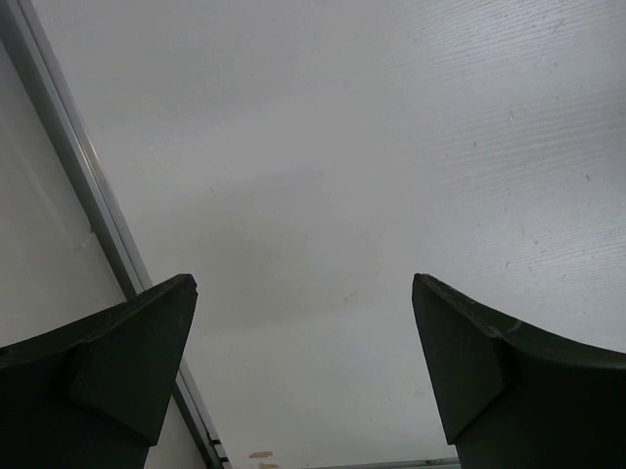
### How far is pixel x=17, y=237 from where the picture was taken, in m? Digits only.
0.37

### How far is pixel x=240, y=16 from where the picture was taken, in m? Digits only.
0.30

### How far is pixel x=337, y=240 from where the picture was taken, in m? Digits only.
0.35

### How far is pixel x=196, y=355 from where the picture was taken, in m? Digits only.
0.42

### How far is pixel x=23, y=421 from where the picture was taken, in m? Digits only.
0.06

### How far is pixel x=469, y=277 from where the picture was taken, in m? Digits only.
0.34

